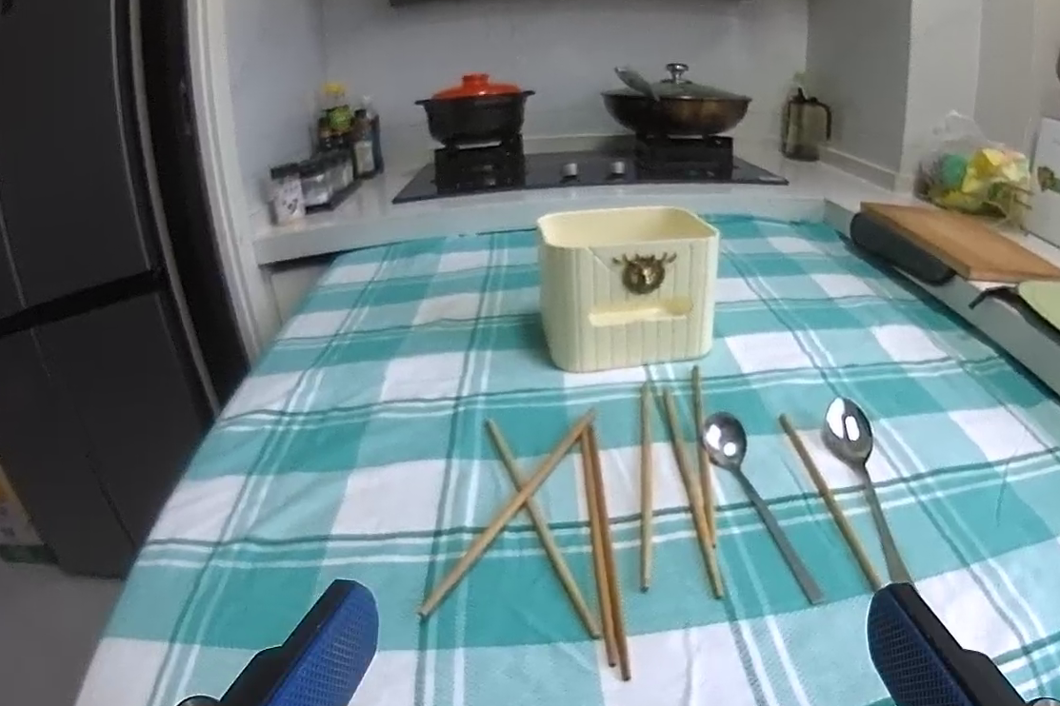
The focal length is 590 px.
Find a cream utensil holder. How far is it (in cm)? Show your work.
Pixel: (626, 281)
Edges: (540, 294), (714, 282)
Span in the image = sqrt((714 - 540)^2 + (294 - 282)^2) = 174 px
Real span: about 16.2 cm
Distance from the camera = focal length * real span / span in the image = 590 * 16.2 / 174 = 54.9 cm
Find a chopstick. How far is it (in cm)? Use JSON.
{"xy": [547, 465], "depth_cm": 42.4}
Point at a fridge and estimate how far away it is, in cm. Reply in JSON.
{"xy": [124, 320], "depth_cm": 79.6}
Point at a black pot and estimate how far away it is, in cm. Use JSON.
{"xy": [472, 118], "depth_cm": 101.9}
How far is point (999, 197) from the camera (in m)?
0.87
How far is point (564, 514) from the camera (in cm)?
39.3
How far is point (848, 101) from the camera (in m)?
1.18
